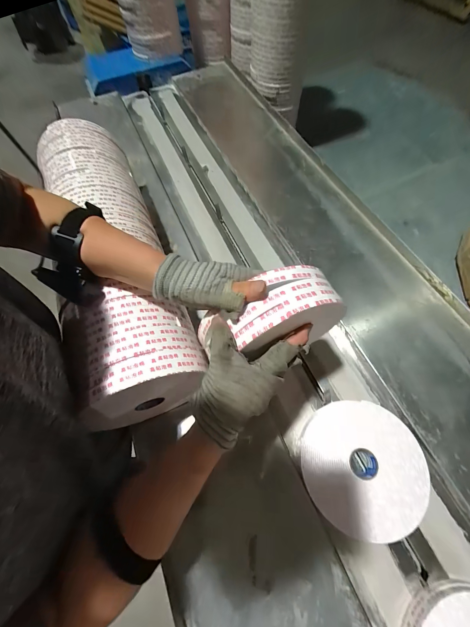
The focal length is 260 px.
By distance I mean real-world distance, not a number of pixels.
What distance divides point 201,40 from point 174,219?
67.0 cm

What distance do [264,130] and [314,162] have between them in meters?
0.230

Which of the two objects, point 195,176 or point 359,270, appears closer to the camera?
point 359,270

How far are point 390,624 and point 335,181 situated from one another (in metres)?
0.788

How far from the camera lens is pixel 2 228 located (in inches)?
10.46

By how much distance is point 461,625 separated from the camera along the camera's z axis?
0.310m

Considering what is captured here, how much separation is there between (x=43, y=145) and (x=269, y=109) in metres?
0.613

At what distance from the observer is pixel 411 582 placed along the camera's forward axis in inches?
14.07

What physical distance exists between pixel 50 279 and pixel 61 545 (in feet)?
0.878

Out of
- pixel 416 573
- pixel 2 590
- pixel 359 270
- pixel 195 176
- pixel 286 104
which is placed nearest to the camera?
pixel 2 590

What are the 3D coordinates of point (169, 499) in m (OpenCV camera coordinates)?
(-0.064, 0.181, 0.255)

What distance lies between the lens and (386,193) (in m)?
0.925

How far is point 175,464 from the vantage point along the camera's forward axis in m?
0.272

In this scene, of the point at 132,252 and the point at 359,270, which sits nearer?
the point at 132,252

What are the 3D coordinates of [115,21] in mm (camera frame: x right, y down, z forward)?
(-552, -1353, 1211)

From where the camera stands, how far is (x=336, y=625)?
0.323m

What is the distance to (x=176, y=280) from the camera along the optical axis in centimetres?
28.2

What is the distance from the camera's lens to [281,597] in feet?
1.099

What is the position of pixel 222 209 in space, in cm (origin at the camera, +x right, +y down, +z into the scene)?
(-3.2, -26.8, 67.3)

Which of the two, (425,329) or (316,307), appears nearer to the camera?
(316,307)

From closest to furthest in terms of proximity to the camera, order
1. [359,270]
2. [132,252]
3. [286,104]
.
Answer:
[132,252]
[359,270]
[286,104]

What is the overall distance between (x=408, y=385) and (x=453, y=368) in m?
0.082

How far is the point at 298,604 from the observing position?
33.2 centimetres
